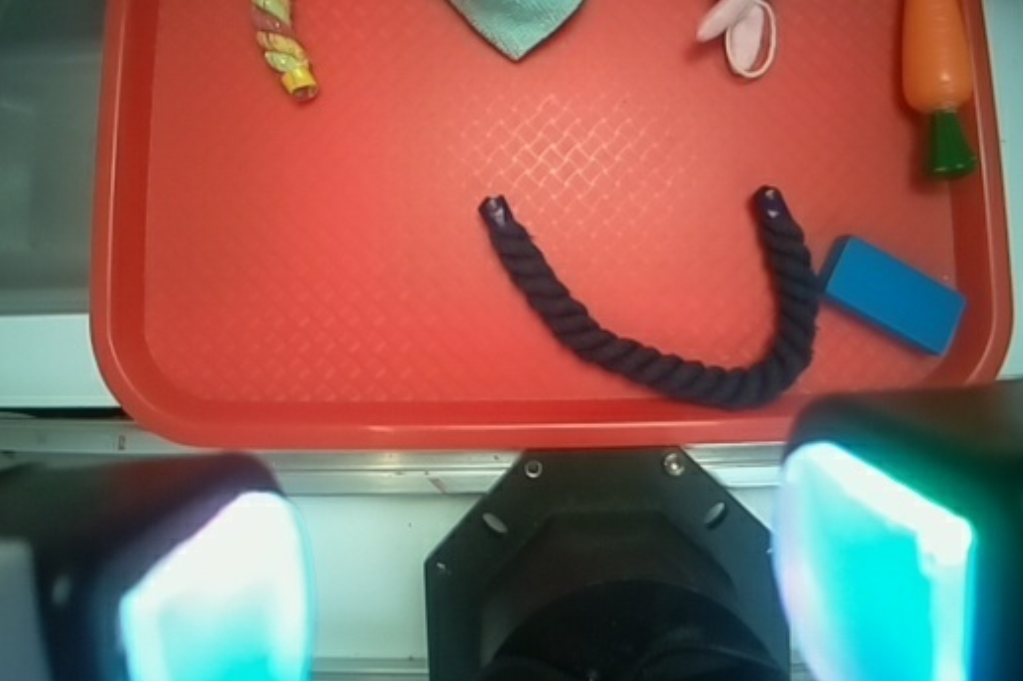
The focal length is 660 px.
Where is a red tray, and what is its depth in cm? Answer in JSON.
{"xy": [543, 375], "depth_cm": 29.0}
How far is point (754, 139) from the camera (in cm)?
30.0
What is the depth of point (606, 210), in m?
0.30
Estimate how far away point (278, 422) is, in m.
0.28
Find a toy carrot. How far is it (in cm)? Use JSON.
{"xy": [932, 46], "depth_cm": 28.7}
